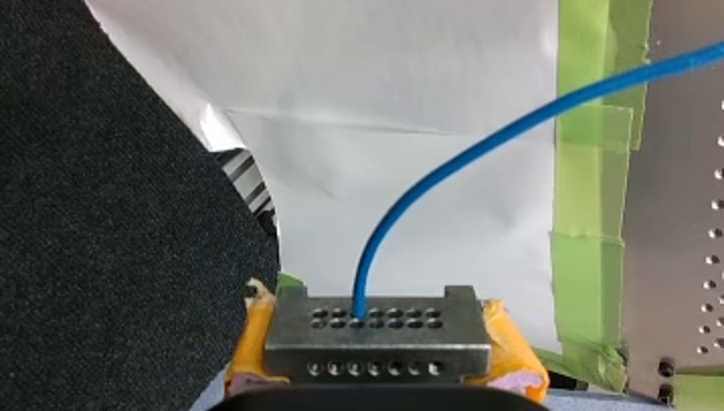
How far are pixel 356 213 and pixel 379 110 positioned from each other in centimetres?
10.5

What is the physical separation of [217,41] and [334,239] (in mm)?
182

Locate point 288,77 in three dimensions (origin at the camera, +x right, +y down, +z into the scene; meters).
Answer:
(-0.052, -0.090, 0.436)

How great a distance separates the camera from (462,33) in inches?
13.18

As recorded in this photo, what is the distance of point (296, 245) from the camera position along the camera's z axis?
556 millimetres

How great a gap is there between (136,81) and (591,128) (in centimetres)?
35.4

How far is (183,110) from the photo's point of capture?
1.691ft

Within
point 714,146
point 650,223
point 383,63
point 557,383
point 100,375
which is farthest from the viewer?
point 557,383

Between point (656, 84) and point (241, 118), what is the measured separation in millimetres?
312

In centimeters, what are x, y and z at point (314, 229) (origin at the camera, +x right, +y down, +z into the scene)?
(-4.1, 2.1, 52.8)

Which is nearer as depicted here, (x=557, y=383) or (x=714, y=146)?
(x=714, y=146)

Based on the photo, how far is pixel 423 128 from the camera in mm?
391

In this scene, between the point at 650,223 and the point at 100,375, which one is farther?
the point at 100,375

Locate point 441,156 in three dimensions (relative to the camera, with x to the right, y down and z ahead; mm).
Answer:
(52, -31, 396)

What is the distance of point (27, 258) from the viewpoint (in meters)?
0.413

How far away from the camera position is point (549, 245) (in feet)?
1.297

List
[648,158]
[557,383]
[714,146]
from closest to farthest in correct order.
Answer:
[714,146] < [648,158] < [557,383]

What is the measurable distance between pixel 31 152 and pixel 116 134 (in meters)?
0.064

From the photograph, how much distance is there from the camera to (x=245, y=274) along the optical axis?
1.799ft

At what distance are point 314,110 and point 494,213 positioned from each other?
148 millimetres

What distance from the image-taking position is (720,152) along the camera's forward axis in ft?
1.003

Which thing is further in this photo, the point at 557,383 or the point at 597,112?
the point at 557,383

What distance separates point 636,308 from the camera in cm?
39.5
